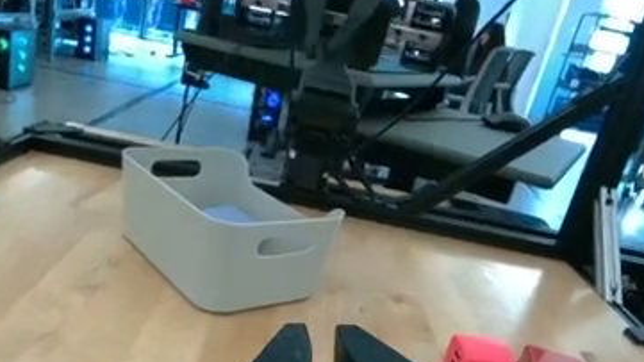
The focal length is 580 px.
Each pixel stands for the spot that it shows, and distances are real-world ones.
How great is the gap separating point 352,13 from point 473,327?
30.0cm

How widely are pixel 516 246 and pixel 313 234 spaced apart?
41.3cm

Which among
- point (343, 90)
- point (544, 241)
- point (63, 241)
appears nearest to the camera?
point (63, 241)

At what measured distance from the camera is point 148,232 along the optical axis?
0.499m

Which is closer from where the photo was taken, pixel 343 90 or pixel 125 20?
pixel 343 90

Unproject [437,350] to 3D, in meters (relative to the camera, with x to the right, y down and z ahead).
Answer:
(0.096, 0.142, 0.481)

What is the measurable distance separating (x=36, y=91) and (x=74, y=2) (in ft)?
2.702

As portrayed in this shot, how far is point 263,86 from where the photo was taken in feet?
3.743

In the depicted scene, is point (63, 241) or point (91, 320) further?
point (63, 241)

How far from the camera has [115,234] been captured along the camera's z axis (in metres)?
0.549

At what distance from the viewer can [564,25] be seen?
4382mm

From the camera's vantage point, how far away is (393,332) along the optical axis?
49.3 cm

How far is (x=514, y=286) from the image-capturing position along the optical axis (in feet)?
2.178

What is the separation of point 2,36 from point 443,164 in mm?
4137

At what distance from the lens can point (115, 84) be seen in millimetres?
4566

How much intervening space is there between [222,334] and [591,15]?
4413 millimetres

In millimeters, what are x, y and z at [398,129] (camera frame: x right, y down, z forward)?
(138, -93, 1101)

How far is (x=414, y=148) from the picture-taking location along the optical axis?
102.5 centimetres

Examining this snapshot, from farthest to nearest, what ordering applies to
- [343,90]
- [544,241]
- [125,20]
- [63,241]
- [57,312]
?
1. [125,20]
2. [544,241]
3. [343,90]
4. [63,241]
5. [57,312]

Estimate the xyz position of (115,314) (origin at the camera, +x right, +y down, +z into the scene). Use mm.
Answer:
(-157, 101, 417)

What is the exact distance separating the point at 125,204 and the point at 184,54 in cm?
73.7

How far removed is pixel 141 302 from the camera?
44.4 cm
